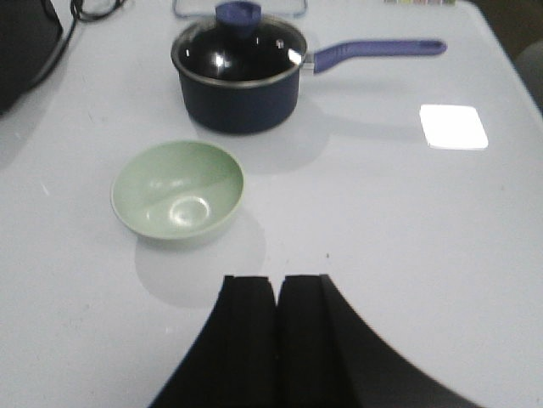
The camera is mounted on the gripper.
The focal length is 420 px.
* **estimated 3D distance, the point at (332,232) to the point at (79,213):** 28.4 centimetres
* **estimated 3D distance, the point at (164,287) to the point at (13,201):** 21.5 centimetres
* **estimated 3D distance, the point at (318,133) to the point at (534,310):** 31.3 centimetres
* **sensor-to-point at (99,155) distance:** 53.1 centimetres
